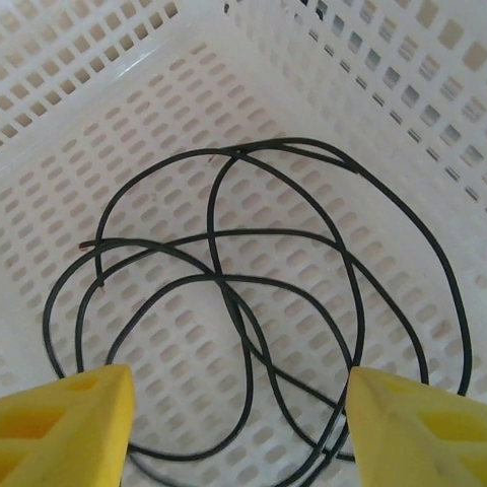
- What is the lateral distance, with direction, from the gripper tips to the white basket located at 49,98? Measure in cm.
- left: 10.9 cm
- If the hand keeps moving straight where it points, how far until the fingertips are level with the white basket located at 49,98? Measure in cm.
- 16.8 cm
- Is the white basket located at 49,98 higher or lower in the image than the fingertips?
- higher
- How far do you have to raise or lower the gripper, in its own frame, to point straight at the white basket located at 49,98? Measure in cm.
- up: 4.5 cm
